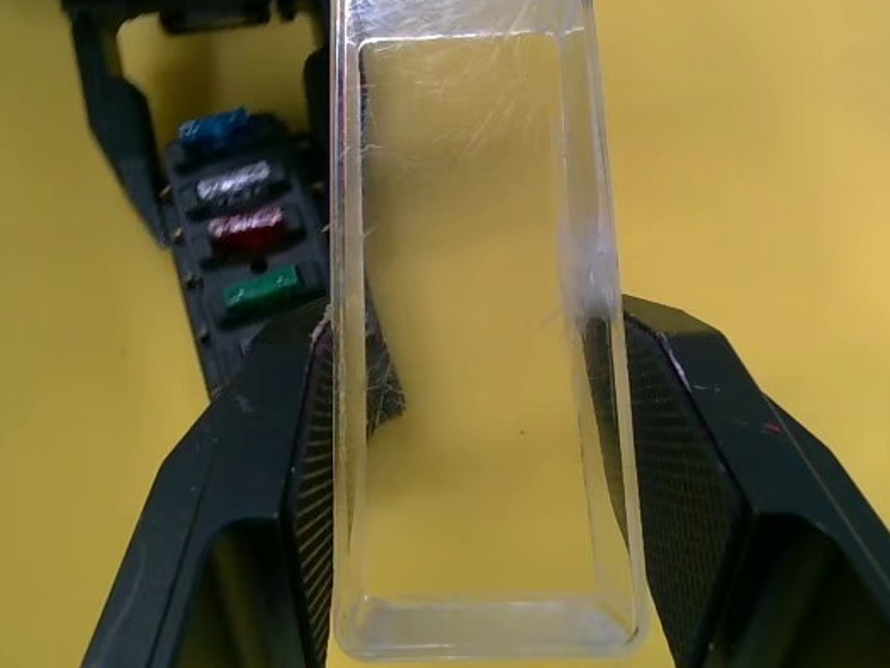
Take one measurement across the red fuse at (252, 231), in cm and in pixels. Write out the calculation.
Real size ≈ 2.0 cm
Edges: (211, 241), (285, 224)
Size in the image = √((285 − 211)² + (241 − 224)²) = 76 px
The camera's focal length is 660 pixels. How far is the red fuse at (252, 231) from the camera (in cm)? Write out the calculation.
Distance from the camera = focal length × real size ÷ size in the image = 660 × 2.0 ÷ 76 = 17.4 cm
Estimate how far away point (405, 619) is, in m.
0.09
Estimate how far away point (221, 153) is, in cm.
18.4
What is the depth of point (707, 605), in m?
0.06
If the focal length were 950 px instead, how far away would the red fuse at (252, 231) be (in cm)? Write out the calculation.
Distance from the camera = focal length × real size ÷ size in the image = 950 × 2.0 ÷ 76 = 25.0 cm
